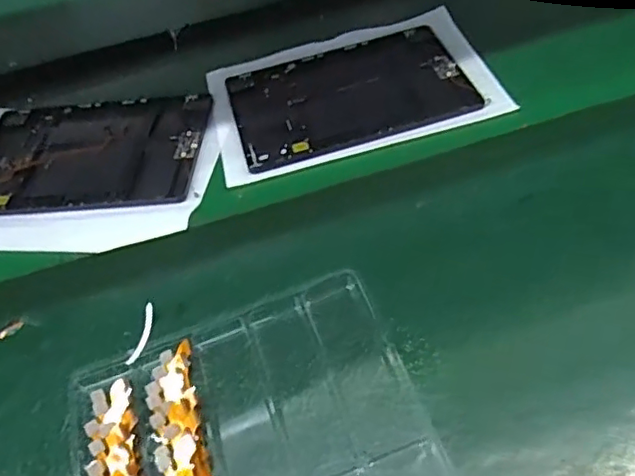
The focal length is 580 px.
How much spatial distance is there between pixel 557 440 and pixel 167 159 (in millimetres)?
425

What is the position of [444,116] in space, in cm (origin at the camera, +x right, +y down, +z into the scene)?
(12.4, -11.8, 55.8)

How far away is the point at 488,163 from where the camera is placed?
0.500 meters

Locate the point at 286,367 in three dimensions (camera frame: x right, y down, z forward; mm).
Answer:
(-22, 91, 411)

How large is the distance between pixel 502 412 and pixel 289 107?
37.6 centimetres

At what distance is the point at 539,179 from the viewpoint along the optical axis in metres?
0.481

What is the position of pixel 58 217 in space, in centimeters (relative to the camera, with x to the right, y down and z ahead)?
(-23.7, -1.9, 55.1)

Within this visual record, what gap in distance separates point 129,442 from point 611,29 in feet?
2.002

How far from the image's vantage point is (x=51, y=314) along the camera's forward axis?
477mm

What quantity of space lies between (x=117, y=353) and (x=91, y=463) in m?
0.081

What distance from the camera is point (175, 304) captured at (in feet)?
1.501

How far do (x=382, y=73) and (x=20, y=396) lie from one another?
0.448 metres

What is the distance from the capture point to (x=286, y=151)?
563mm

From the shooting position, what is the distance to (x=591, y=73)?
22.15 inches

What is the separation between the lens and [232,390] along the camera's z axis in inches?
15.91

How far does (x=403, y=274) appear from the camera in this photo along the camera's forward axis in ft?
1.449

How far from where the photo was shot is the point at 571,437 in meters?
0.357

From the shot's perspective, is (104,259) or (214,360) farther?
(104,259)

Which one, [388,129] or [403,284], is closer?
[403,284]

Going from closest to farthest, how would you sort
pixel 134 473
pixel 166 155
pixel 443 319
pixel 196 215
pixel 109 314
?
pixel 134 473 < pixel 443 319 < pixel 109 314 < pixel 196 215 < pixel 166 155

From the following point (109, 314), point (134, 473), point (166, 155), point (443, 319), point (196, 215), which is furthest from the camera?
point (166, 155)

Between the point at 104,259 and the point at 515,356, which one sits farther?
the point at 104,259

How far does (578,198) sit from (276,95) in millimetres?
326
